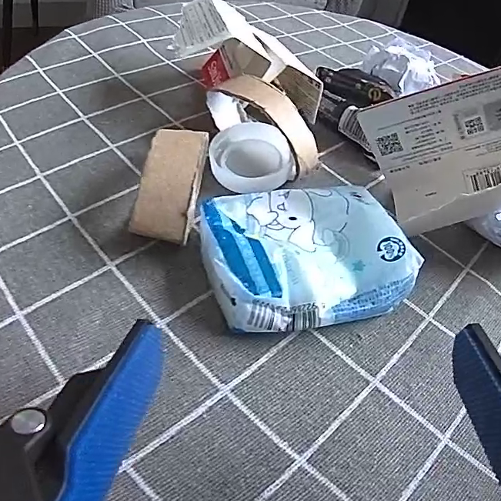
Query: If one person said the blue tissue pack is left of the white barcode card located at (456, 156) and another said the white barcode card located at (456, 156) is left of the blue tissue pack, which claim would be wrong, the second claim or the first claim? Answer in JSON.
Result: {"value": "the second claim"}
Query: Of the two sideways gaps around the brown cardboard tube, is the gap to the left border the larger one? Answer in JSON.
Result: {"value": "no"}
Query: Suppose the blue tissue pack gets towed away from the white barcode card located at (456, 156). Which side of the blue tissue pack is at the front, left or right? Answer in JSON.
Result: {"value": "left"}
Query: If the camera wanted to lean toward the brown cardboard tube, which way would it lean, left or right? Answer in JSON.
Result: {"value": "left"}
